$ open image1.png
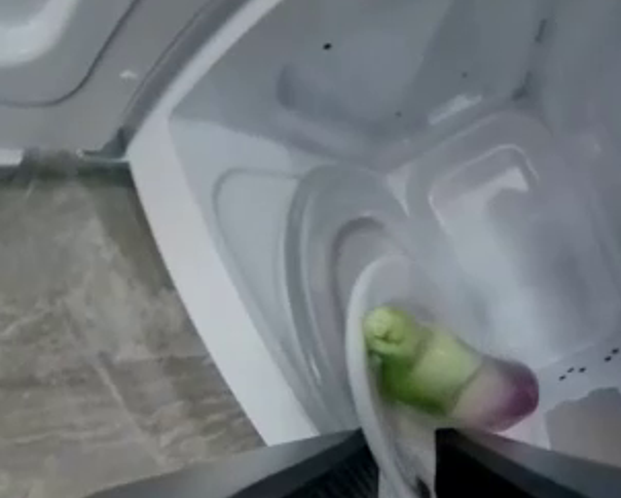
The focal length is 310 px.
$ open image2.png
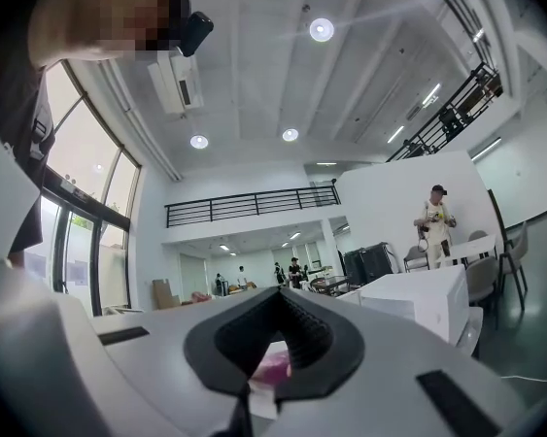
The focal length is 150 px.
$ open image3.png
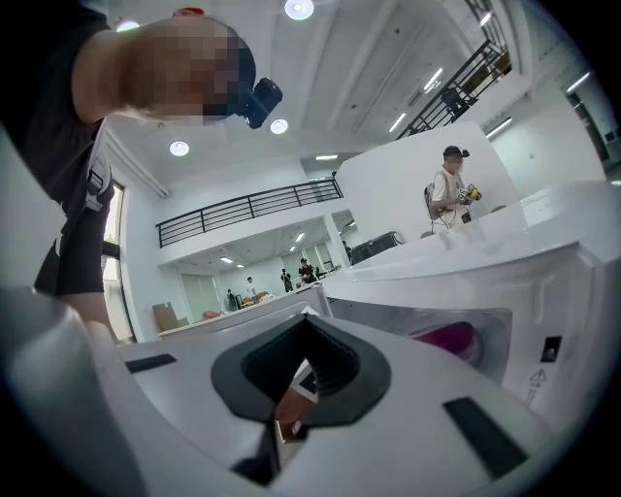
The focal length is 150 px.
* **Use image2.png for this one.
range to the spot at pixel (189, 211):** 463.0 centimeters.
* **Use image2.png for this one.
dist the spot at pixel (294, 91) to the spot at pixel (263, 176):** 306.1 centimeters.
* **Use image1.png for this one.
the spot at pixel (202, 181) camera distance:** 11.9 centimeters.
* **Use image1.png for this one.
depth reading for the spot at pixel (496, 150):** 27.0 centimeters.
